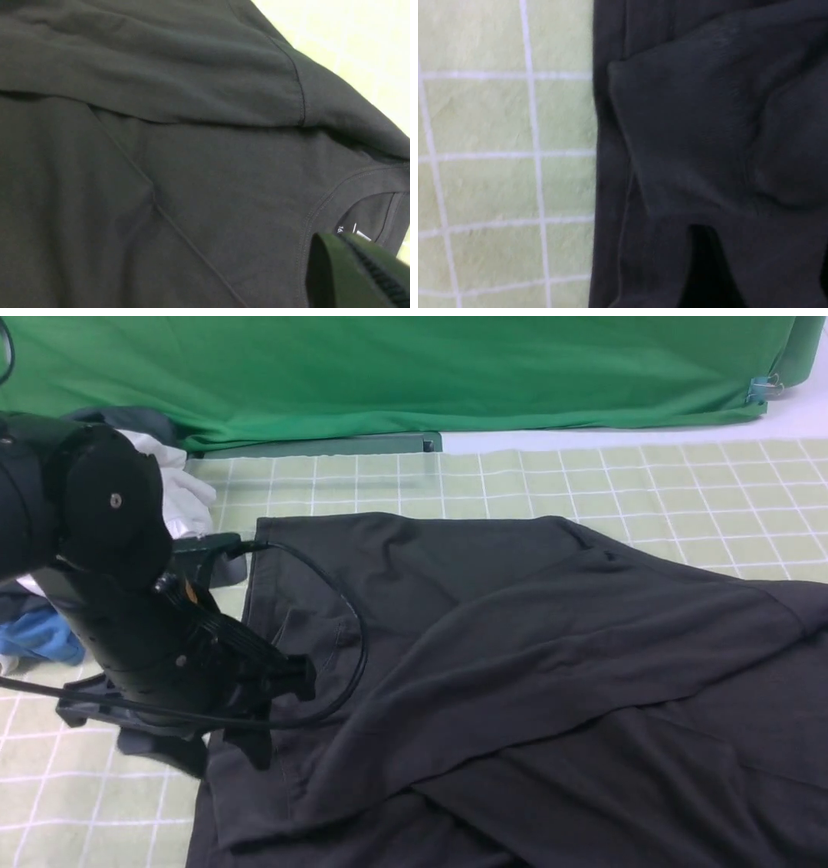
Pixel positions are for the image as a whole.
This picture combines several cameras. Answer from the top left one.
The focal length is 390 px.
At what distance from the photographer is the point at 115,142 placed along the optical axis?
309 mm

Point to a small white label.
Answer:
[361, 234]

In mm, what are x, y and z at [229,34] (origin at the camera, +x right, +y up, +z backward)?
(24, 113, -371)

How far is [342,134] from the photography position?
0.381 m

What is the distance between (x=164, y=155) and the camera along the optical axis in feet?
1.047

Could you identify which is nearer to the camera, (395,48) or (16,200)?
(16,200)

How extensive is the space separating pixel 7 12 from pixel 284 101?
24.8cm

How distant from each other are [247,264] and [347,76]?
22.0 cm

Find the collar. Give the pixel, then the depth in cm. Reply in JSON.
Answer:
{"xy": [344, 201], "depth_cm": 36.0}

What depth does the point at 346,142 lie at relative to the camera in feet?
1.245

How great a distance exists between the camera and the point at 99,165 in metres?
0.300

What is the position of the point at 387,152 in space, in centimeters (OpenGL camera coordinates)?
(18.2, 0.1, -39.1)

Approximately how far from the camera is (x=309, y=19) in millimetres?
406

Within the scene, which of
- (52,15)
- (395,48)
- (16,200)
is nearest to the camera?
(16,200)

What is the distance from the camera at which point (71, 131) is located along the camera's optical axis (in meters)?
0.300

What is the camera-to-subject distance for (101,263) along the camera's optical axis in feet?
0.912

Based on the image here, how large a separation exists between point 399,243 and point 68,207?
0.974 ft

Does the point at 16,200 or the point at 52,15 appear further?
the point at 52,15

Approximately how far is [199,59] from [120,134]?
4.02 inches
